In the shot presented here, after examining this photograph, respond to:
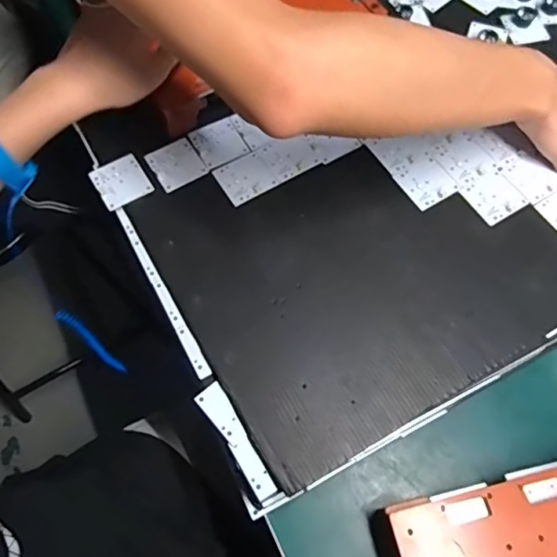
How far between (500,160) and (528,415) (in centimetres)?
23.4

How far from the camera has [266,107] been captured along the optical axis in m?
0.308

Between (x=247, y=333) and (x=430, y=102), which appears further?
(x=247, y=333)

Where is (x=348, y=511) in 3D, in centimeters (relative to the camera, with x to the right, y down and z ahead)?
(5.5, 18.2, 40.3)

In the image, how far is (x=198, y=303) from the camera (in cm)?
43.0

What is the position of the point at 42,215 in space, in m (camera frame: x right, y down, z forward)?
(-0.324, -0.087, 0.708)

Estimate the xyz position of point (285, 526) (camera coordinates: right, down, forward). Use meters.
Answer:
(0.005, 0.191, 0.398)

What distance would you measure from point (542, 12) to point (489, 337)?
17.52 inches

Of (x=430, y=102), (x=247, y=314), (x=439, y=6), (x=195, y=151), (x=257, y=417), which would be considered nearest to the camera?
(x=430, y=102)

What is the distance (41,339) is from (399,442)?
88.2 cm

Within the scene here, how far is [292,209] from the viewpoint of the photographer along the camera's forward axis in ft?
1.520

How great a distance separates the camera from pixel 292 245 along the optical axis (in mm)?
450

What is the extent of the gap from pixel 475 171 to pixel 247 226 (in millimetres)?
219

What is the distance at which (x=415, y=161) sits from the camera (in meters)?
0.485

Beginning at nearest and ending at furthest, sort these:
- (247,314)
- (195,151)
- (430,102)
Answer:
(430,102) → (247,314) → (195,151)

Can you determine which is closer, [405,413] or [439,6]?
[405,413]

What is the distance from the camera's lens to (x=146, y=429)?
61.8 cm

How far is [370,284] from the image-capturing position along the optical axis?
434mm

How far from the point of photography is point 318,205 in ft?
1.528

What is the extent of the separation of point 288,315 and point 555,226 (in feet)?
0.826

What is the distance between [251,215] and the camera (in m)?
0.461

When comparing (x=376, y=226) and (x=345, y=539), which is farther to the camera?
(x=376, y=226)

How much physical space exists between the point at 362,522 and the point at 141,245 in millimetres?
292
